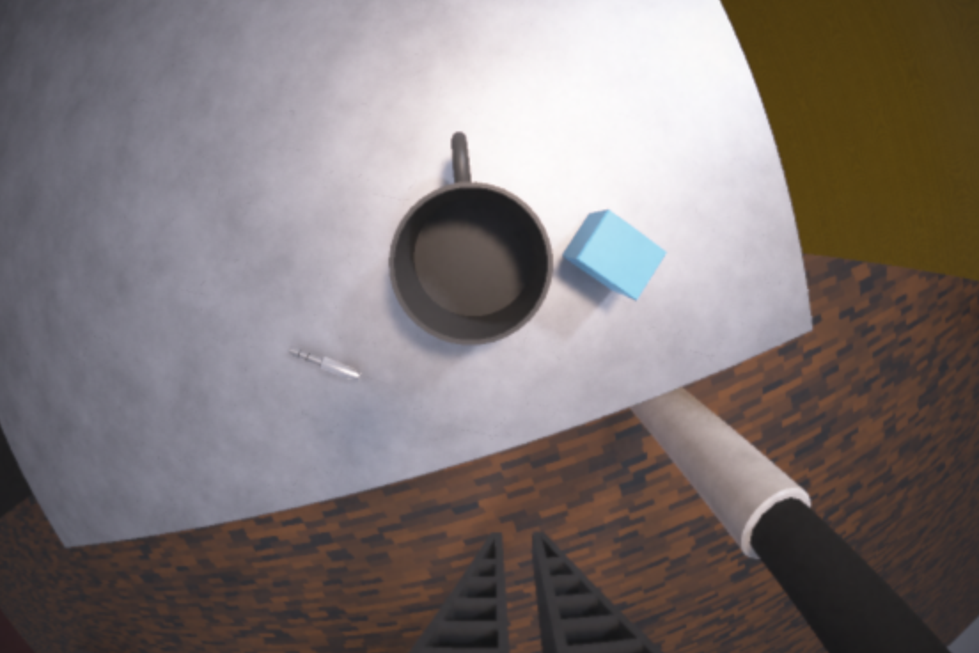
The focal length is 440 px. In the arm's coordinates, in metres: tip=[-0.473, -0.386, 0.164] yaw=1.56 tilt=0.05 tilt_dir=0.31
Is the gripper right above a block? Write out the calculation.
Block: at (614, 252)
Spot straight below the gripper: (497, 370)
Error right in the image ≈ 0.071 m
Error up in the image ≈ 0.092 m
Image right, in the arm's axes = (cos(yaw), sin(yaw)) = (cos(1.56), sin(1.56)) = (0.011, 1.000)
Image up, in the arm's axes = (-sin(yaw), cos(yaw)) = (-1.000, 0.011)
Move = error right · image right + error up · image up = 0.071 · (0.011, 1.000) + 0.092 · (-1.000, 0.011) = (-0.091, 0.072) m
New position = tip + move = (-0.473, -0.386) + (-0.091, 0.072) = (-0.564, -0.314) m
Length of the move = √((-0.091)² + 0.072²) = 0.116 m
Lined up (within 0.02 m)? 0.116 ≥ 0.02, so no
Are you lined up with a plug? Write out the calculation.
Plug: at (327, 364)
Spot straight below the gripper: (497, 370)
Error right in the image ≈ -0.130 m
Error up in the image ≈ 0.008 m
Image right, in the arm's axes = (cos(yaw), sin(yaw)) = (cos(1.56), sin(1.56)) = (0.011, 1.000)
Image up, in the arm's axes = (-sin(yaw), cos(yaw)) = (-1.000, 0.011)
Move = error right · image right + error up · image up = -0.130 · (0.011, 1.000) + 0.008 · (-1.000, 0.011) = (-0.009, -0.130) m
New position = tip + move = (-0.473, -0.386) + (-0.009, -0.130) = (-0.482, -0.516) m
Length of the move = √((-0.009)² + (-0.130)²) = 0.130 m
Lined up (within 0.02 m)? 0.130 ≥ 0.02, so no
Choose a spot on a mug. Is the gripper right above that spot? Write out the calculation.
Mug: at (470, 259)
Spot straight below the gripper: (497, 370)
Error right in the image ≈ -0.019 m
Error up in the image ≈ 0.084 m
Image right, in the arm's axes = (cos(yaw), sin(yaw)) = (cos(1.56), sin(1.56)) = (0.011, 1.000)
Image up, in the arm's axes = (-sin(yaw), cos(yaw)) = (-1.000, 0.011)
Move = error right · image right + error up · image up = -0.019 · (0.011, 1.000) + 0.084 · (-1.000, 0.011) = (-0.084, -0.018) m
New position = tip + move = (-0.473, -0.386) + (-0.084, -0.018) = (-0.557, -0.404) m
Length of the move = √((-0.084)² + (-0.018)²) = 0.086 m
Lined up (within 0.02 m)? 0.086 ≥ 0.02, so no
